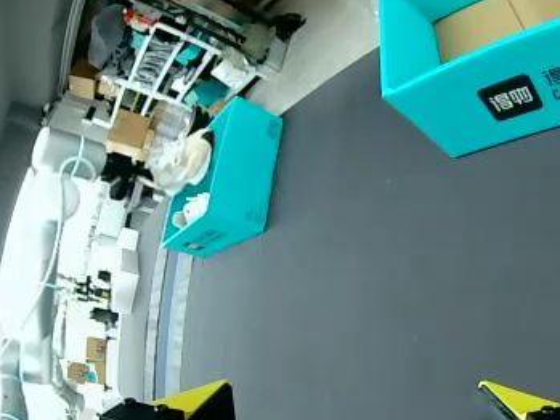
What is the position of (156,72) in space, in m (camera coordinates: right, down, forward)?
(-1.532, -1.653, 3.626)

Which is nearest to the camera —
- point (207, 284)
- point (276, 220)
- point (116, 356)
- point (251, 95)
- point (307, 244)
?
point (307, 244)

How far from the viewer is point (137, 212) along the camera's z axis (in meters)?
4.34

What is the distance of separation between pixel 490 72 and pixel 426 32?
0.862 feet

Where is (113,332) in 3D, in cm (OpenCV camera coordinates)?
(-238.7, 153.4, 403.7)

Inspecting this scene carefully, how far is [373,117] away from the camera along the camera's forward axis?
540 millimetres

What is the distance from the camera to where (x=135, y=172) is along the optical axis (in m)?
0.84

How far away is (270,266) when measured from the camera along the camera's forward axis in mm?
656

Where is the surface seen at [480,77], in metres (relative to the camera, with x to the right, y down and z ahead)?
(0.172, -0.130, 0.252)

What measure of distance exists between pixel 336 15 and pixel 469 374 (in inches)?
126.42

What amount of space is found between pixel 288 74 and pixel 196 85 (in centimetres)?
132.4

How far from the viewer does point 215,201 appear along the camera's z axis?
2.186 feet

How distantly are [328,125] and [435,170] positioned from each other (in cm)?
29.5

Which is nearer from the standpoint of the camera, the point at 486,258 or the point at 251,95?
the point at 486,258

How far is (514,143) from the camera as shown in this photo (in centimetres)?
31.1

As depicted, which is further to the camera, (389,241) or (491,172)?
(389,241)

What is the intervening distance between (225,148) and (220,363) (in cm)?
48.8

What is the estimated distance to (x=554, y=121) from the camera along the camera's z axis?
0.856 ft

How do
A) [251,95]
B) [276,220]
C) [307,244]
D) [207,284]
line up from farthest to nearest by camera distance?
1. [251,95]
2. [207,284]
3. [276,220]
4. [307,244]

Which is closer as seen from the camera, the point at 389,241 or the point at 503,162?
the point at 503,162

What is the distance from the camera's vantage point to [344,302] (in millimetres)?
459

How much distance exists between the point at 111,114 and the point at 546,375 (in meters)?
5.65

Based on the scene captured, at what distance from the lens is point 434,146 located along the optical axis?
411 millimetres
